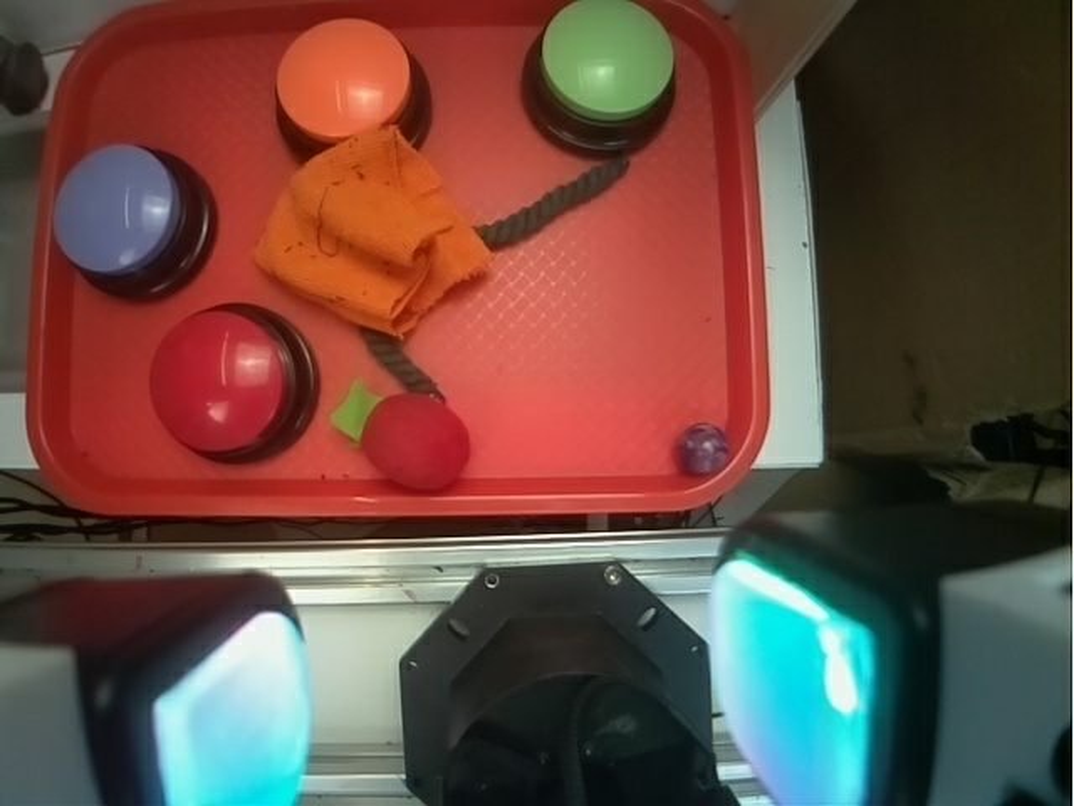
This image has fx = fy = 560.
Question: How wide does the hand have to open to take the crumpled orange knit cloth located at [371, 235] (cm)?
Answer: Just about 9.4 centimetres.

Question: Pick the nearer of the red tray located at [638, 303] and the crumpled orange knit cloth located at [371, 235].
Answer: Pretty sure it's the crumpled orange knit cloth.

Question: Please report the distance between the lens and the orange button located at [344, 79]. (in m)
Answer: Around 0.280 metres.

